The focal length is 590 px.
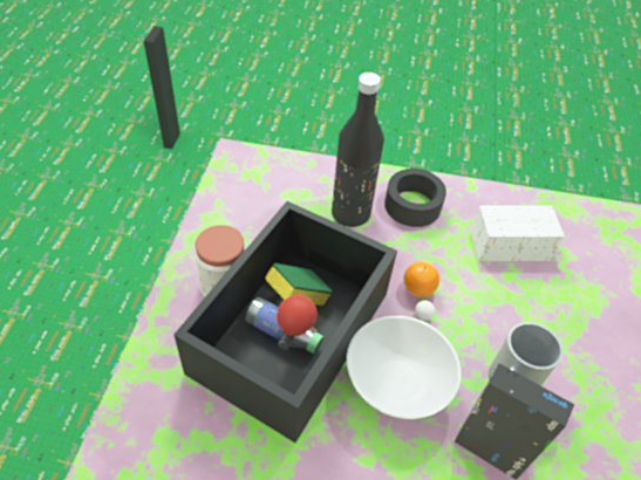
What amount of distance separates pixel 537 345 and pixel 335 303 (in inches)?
12.24

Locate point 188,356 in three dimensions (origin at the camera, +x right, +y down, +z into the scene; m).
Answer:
(-0.189, 0.166, 0.838)

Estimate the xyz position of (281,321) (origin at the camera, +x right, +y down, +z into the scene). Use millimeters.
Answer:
(-56, 116, 851)

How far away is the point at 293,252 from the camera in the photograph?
3.457 feet

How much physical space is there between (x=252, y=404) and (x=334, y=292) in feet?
0.850

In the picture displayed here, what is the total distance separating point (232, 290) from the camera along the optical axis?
0.902 m

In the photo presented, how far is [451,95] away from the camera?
2.605 meters

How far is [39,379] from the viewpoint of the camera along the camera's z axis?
1.657 metres

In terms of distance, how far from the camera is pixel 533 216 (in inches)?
41.66

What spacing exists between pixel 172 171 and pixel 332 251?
1390mm

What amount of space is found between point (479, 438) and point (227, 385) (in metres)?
0.347

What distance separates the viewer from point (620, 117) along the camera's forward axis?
2.557m

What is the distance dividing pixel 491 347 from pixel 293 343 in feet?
1.035

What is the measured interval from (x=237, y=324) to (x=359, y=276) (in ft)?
0.714

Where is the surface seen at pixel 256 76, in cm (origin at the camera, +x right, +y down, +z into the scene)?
(-29.0, -73.1, 263.1)

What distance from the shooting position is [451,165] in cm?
232.1

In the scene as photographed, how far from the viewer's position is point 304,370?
0.917m

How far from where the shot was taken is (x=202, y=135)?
7.755ft
